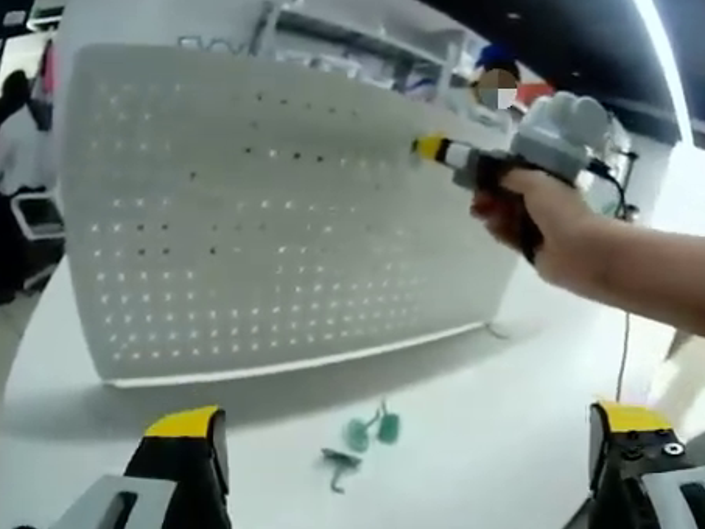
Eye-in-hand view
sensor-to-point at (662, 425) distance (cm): 5.9
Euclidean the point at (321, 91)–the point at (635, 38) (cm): 376.6
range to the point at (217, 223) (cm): 31.1
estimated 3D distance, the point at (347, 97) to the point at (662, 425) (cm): 35.2
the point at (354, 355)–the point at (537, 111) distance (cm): 40.7
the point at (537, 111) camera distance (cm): 22.0
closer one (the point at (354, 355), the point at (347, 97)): point at (347, 97)
